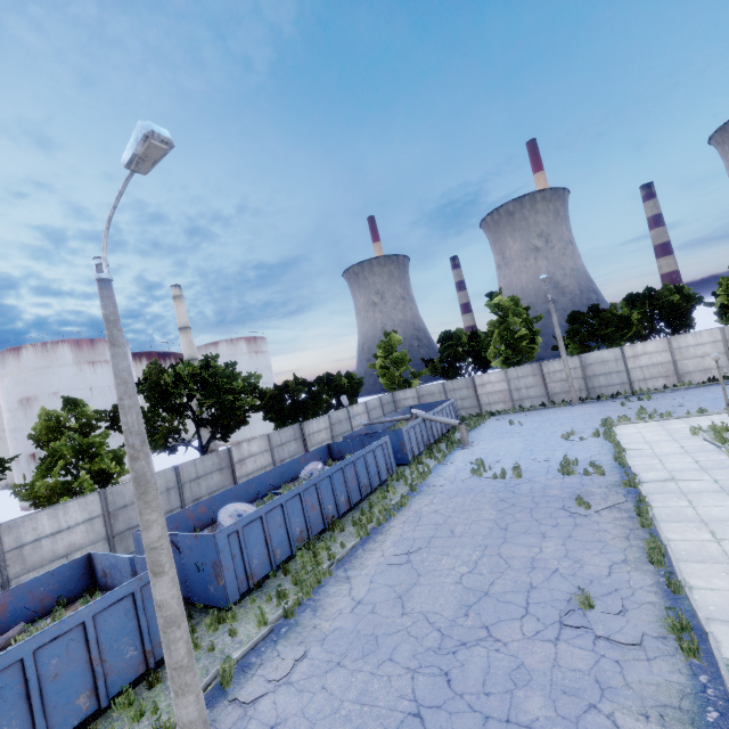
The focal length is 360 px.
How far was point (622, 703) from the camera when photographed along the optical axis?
5566 mm

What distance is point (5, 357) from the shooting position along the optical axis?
3881cm

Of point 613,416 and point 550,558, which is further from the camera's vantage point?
point 613,416

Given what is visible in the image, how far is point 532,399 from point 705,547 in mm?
23858

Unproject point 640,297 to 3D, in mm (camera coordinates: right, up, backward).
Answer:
(23445, 5656, -30938)

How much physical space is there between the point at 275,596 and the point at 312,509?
390cm

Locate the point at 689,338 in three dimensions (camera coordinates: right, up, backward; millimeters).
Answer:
(23392, 1844, -26219)

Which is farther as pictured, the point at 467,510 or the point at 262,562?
the point at 467,510

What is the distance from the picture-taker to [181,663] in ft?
20.9

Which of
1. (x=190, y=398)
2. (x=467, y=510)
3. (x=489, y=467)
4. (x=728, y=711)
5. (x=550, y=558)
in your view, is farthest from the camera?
(x=190, y=398)

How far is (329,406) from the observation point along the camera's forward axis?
35594mm

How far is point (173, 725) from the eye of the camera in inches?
271

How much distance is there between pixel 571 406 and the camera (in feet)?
94.4

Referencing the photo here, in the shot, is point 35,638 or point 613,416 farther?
point 613,416

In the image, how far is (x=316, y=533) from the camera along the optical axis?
14.1 m

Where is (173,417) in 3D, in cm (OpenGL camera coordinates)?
(-1287, -357, -2459)

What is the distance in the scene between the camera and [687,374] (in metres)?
26.4

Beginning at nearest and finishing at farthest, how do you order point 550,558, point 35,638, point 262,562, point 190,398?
point 35,638, point 550,558, point 262,562, point 190,398

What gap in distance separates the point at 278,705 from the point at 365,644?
2008 millimetres

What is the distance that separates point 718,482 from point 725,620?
694 centimetres

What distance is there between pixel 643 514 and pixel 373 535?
8.39m

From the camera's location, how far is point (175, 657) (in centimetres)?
635

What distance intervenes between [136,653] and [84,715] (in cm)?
117
